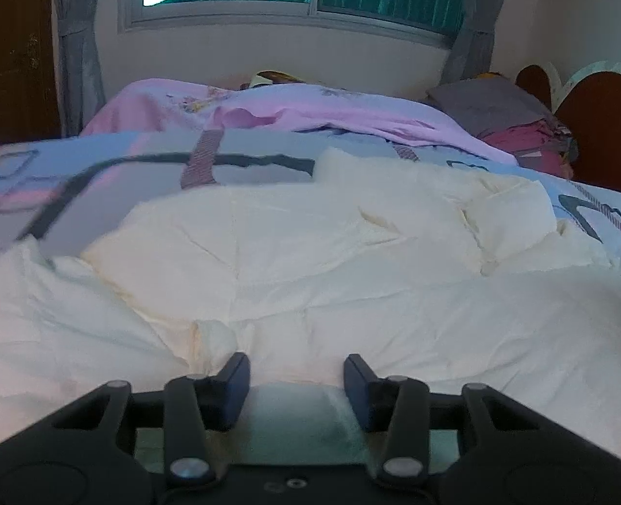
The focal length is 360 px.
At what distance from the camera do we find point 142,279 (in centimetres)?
17.2

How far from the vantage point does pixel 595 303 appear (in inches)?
8.08

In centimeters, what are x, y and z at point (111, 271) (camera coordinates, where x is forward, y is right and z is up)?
(17.3, -10.6, -0.9)

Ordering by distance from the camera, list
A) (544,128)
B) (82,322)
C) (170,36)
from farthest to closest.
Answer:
(170,36) > (544,128) > (82,322)

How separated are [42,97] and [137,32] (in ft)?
1.831

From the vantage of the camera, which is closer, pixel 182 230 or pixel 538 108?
pixel 182 230

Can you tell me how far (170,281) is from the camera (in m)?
0.175

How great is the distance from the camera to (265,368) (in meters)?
0.144

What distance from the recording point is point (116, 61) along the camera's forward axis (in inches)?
51.72

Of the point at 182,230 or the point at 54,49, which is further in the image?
the point at 54,49

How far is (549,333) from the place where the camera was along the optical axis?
0.594 feet

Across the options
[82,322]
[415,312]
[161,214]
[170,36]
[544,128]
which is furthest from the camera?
[170,36]

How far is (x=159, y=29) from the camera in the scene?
1.290 m

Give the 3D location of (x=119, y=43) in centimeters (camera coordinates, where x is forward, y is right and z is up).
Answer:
(127.2, -84.6, 96.7)

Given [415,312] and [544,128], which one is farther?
[544,128]

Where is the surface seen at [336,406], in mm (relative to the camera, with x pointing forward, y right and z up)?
(133, 10, -60)

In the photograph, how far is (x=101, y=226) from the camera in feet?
0.760

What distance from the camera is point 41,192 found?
262mm

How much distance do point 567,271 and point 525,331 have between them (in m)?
0.094

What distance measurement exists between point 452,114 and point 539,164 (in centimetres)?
41.9

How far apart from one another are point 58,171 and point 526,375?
420 millimetres

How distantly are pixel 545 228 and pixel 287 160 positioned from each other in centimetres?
25.3

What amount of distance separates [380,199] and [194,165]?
0.179m
